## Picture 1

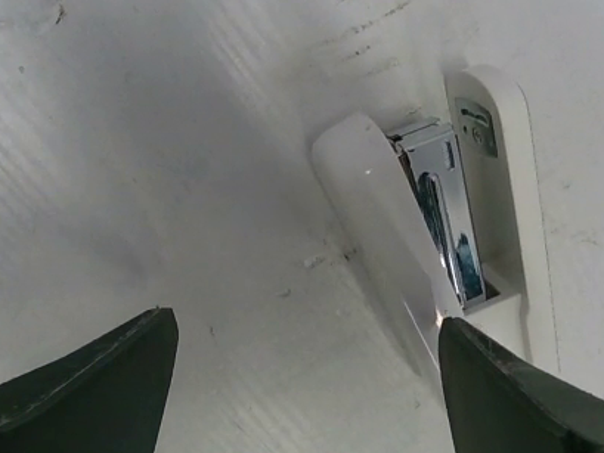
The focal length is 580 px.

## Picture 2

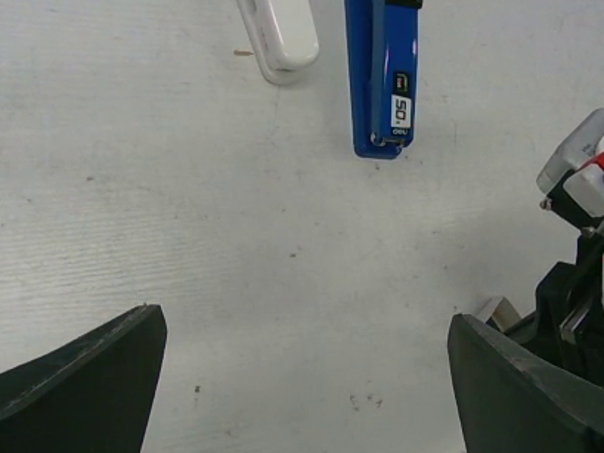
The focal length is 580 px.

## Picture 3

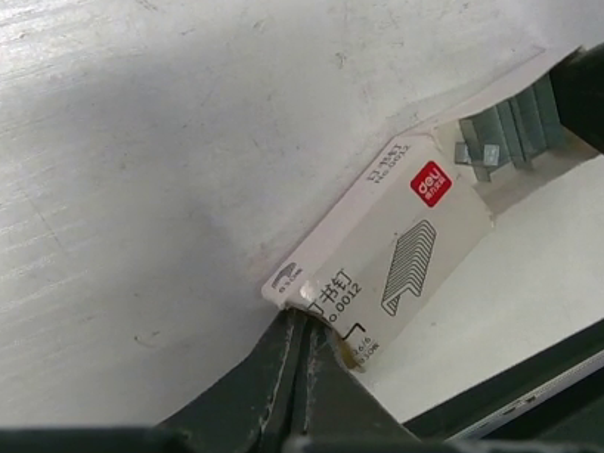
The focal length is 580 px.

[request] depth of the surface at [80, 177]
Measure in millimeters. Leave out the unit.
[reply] 126
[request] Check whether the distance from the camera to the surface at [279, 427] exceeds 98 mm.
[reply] No.
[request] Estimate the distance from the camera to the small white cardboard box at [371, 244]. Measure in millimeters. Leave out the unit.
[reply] 134
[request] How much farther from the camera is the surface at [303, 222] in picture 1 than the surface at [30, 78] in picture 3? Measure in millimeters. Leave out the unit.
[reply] 47
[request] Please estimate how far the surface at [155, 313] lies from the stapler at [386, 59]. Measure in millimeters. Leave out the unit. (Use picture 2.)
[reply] 257
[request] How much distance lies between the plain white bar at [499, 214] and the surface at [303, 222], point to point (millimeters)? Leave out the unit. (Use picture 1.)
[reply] 53
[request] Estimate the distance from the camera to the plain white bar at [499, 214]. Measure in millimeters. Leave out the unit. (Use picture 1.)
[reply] 151
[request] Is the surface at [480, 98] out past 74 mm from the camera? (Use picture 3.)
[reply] Yes.
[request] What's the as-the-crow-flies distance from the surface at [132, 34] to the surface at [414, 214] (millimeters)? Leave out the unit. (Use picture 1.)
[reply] 79
